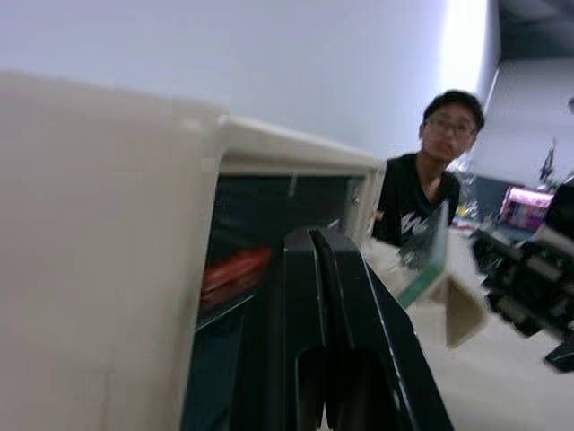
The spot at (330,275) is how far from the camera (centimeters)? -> The depth is 6.8 cm.
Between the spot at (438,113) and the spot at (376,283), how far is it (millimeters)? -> Looks like 1037 mm.
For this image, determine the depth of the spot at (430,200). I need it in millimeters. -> Around 1058 mm.
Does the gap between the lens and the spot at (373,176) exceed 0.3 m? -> yes
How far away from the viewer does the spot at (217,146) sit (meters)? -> I'd say 0.099 m.
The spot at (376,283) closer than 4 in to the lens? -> yes
